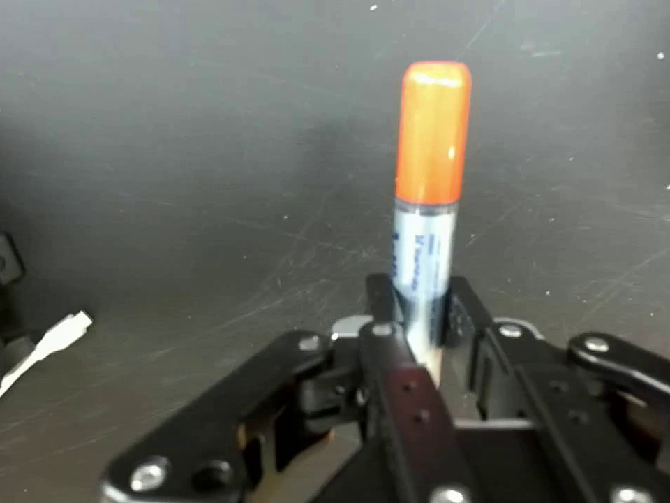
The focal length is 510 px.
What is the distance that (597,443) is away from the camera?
8.2 centimetres

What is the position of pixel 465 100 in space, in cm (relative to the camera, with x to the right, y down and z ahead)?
(3.5, -4.0, 13.7)

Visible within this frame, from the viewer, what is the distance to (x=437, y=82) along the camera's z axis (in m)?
0.133

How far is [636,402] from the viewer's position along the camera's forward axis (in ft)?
0.373

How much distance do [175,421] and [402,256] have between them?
0.084 m

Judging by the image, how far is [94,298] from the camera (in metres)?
0.249

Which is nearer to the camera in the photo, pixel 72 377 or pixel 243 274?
pixel 243 274

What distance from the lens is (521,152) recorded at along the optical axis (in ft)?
0.744

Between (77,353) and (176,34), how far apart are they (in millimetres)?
166

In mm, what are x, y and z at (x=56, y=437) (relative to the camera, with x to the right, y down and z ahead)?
(-156, 105, 285)

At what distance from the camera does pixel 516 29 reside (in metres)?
0.206

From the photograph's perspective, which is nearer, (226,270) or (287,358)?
(287,358)

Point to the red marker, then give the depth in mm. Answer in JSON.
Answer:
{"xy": [428, 181], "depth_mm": 143}

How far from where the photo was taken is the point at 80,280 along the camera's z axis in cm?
24.5

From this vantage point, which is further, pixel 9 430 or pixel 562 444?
pixel 9 430

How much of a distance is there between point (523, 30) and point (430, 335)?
13.1 cm

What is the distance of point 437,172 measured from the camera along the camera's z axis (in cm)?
14.2

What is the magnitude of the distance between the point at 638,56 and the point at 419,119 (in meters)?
0.134
